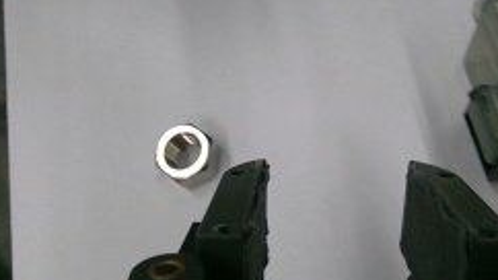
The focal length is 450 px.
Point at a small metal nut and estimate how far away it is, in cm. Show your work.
Position in the image: (184, 138)
Endpoints: (159, 140), (207, 164)
Apparent size = √((207 − 159)² + (164 − 140)²) = 54 px
True size ≈ 2.1 cm
Depth = focal length × true size / apparent size = 450 × 2.1 / 54 = 17.5 cm
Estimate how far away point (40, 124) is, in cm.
19.4
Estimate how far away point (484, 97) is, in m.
0.136
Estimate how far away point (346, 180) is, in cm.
16.7
